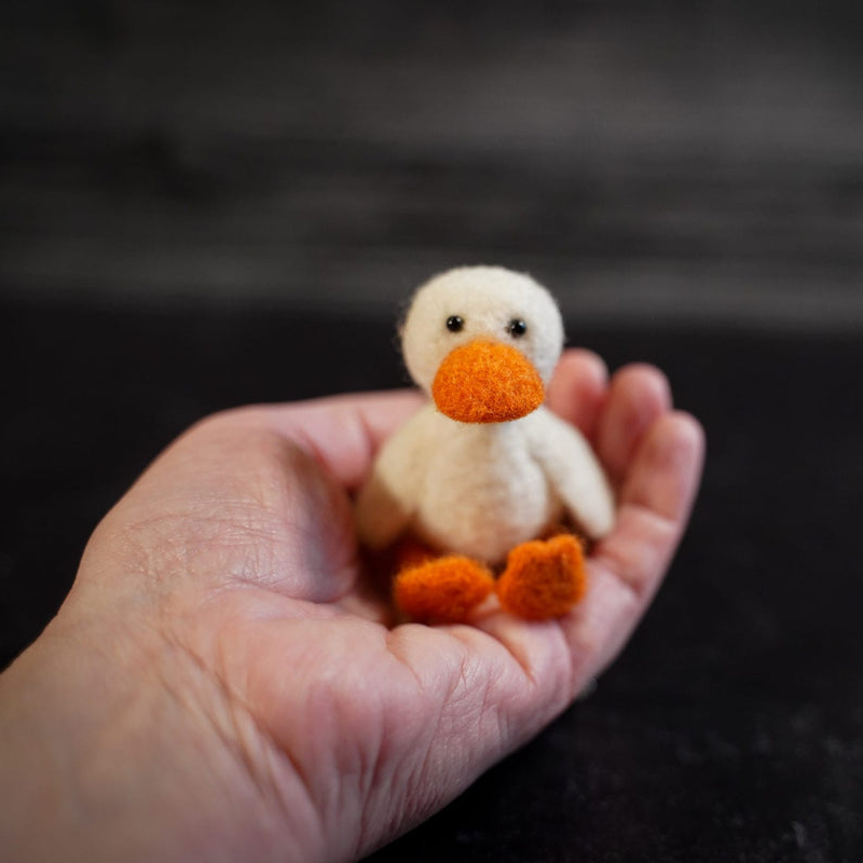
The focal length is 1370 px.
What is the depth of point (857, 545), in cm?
40.9
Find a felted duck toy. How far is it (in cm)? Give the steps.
Location: (485, 459)
Endpoints: (480, 266), (485, 598)
Span in pixels = √((485 − 480)² + (598 − 266)²) = 332 px
Real span ≈ 7.2 cm
Distance from the camera = focal length × real span / span in pixels = 1370 × 7.2 / 332 = 29.7 cm
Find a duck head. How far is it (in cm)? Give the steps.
Location: (482, 343)
Endpoints: (414, 298), (546, 384)
Span in pixels = √((546 − 414)² + (384 − 298)²) = 158 px
Real span ≈ 3.3 cm
Distance from the camera = focal length × real span / span in pixels = 1370 × 3.3 / 158 = 28.6 cm
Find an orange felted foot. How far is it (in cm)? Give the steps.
Location: (442, 589)
Endpoints: (395, 598), (493, 579)
Span in pixels = √((493 − 395)² + (598 − 579)²) = 100 px
Real span ≈ 2.1 cm
Distance from the camera = focal length × real span / span in pixels = 1370 × 2.1 / 100 = 28.8 cm
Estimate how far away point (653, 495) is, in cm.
33.2
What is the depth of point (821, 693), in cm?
34.2
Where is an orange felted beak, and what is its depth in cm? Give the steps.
Location: (487, 384)
Endpoints: (432, 383), (542, 384)
Span in pixels = √((542 − 432)² + (384 − 383)²) = 110 px
Real span ≈ 2.2 cm
Distance from the camera = focal length × real span / span in pixels = 1370 × 2.2 / 110 = 27.4 cm
